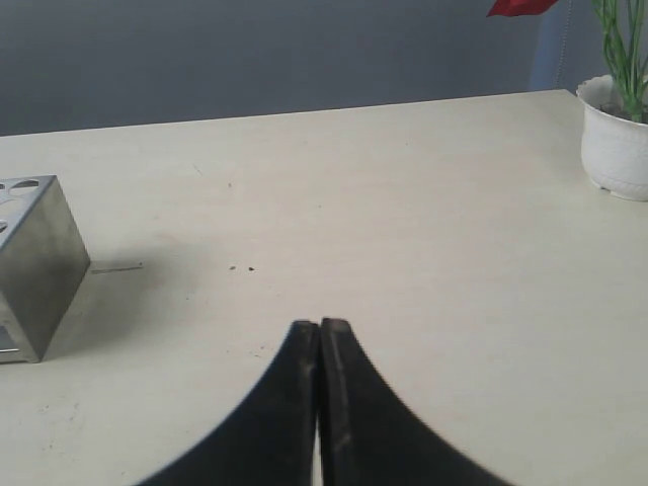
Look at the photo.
Input: Less than 29 in between the lens and the green plant @ (616, 147)?
Output: Yes.
Input: Next, the distance between the green plant @ (616, 147) and pixel (97, 66). [inches] Just the number.
Output: 32.9
Input: So how far away from us is pixel (316, 156) in this picture (inches)? Just the number.
Output: 22.0
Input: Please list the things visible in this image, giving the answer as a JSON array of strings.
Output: ["metal box with round holes in its top", "white pot", "plant with green stems", "red object, partly in view", "pale tabletop", "black gripper"]
Input: Estimate the camera's range to pixel (416, 111). [inches] Just the number.
Output: 25.2
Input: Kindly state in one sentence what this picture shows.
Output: The picture shows a mostly empty, pale table with a metal box at the left edge, a plant in a white pot at the upper right, part of a red object at the top, and a dark gripper in the foreground.
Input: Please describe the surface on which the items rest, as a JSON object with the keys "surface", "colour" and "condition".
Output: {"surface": "tabletop", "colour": "pale beige", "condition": "marked with small dark spots and scratches"}
